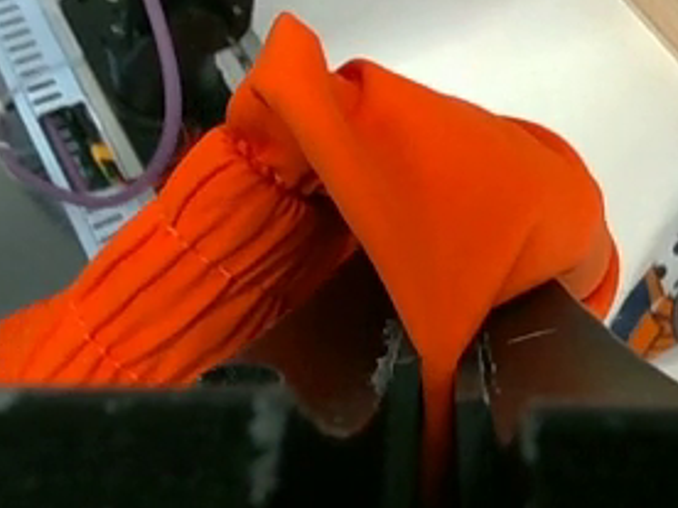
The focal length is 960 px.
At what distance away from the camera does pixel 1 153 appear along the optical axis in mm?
527

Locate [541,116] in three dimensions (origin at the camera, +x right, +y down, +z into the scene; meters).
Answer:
(0.130, -0.090, 0.601)

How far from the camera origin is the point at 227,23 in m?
0.48

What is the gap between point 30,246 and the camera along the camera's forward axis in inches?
20.09

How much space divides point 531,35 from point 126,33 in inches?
10.82

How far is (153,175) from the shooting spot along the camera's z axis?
0.51m

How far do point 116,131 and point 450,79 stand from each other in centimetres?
21.2

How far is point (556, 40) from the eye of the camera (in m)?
0.63

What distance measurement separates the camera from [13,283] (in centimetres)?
49.8

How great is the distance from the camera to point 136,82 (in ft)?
1.68

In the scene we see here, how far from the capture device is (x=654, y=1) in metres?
0.63

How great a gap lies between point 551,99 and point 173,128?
24.8 centimetres

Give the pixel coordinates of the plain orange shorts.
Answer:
(384, 187)

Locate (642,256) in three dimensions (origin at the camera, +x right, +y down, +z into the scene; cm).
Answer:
(18.1, 0.1, 55.7)
